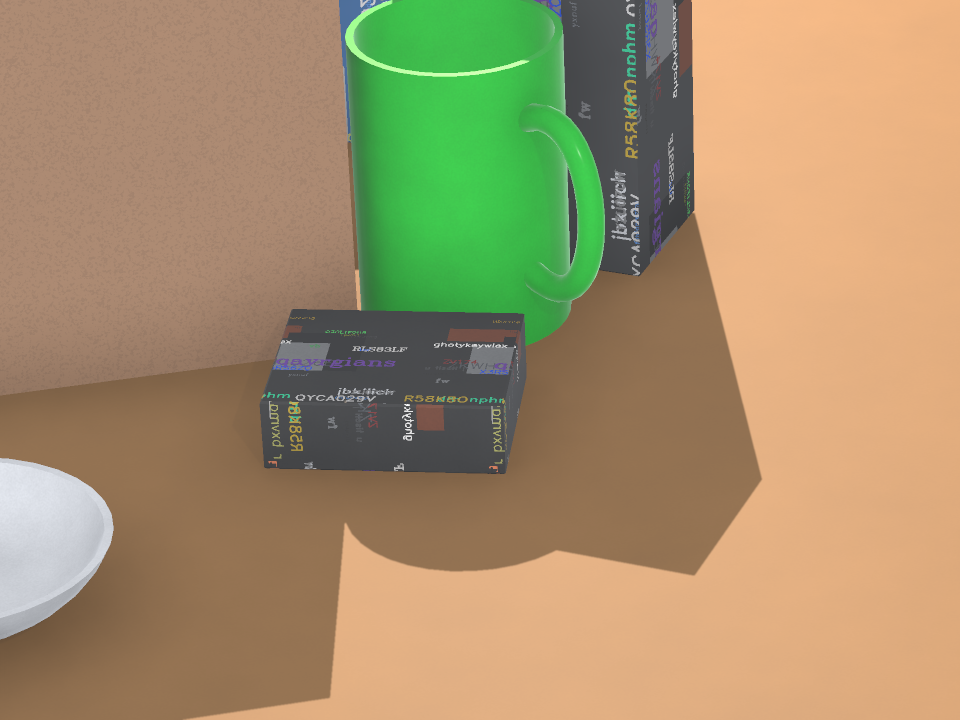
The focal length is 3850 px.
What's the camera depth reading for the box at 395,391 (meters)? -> That's 1.35 m.
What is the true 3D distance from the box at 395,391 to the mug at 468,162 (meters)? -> They're about 0.10 m apart.
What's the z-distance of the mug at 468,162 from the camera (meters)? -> It's 1.39 m away.
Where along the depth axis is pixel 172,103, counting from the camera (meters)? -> 1.38 m from the camera.
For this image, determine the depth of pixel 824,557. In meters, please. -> It's about 1.29 m away.
